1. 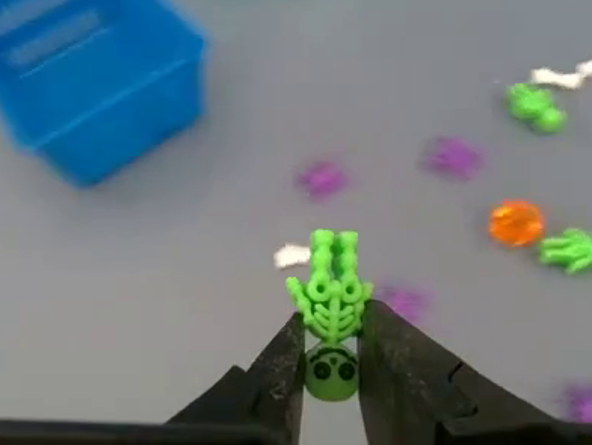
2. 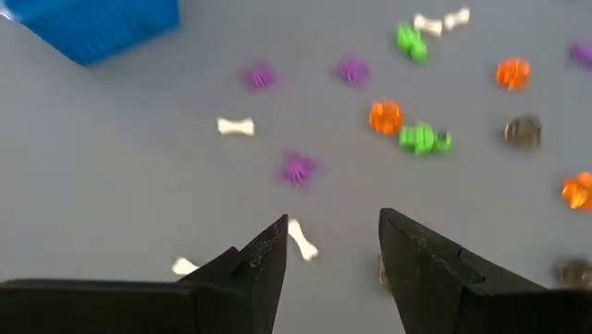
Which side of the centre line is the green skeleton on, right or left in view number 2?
Right
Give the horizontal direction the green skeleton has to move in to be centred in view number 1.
Left
